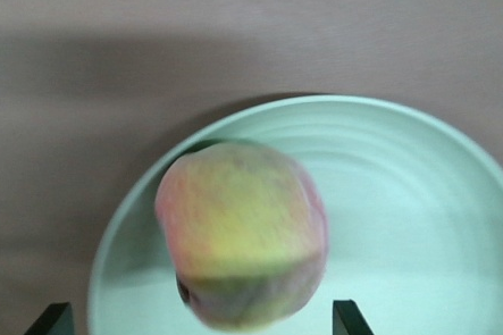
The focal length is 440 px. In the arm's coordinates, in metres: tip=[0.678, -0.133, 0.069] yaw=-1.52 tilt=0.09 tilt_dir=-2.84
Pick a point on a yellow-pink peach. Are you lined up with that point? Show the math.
Yellow-pink peach: pixel (243, 233)
Spot straight below the gripper: (204, 306)
Offset right in the image ≈ 0.015 m
Offset up in the image ≈ 0.032 m
Image right, in the arm's axes = (cos(yaw), sin(yaw)) = (cos(-1.52), sin(-1.52)) = (0.051, -0.999)
Image up, in the arm's axes = (-sin(yaw), cos(yaw)) = (0.999, 0.051)
Move = offset right × image right + offset up × image up = 0.015 × (0.051, -0.999) + 0.032 × (0.999, 0.051) = (0.033, -0.013) m
New position = tip + move = (0.678, -0.133) + (0.033, -0.013) = (0.711, -0.146) m
Length of the move = √(0.033² + (-0.013)²) = 0.035 m
Lined up (within 0.02 m)? 0.035 ≥ 0.02, so no
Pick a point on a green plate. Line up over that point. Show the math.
Green plate: pixel (459, 209)
Spot straight below the gripper: (204, 306)
Offset right in the image ≈ 0.131 m
Offset up in the image ≈ 0.017 m
Image right, in the arm's axes = (cos(yaw), sin(yaw)) = (cos(-1.52), sin(-1.52)) = (0.051, -0.999)
Image up, in the arm's axes = (-sin(yaw), cos(yaw)) = (0.999, 0.051)
Move = offset right × image right + offset up × image up = 0.131 × (0.051, -0.999) + 0.017 × (0.999, 0.051) = (0.024, -0.130) m
New position = tip + move = (0.678, -0.133) + (0.024, -0.130) = (0.702, -0.263) m
Length of the move = √(0.024² + (-0.130)²) = 0.132 m
Lined up before the move (within 0.02 m)? 0.132 ≥ 0.02, so no
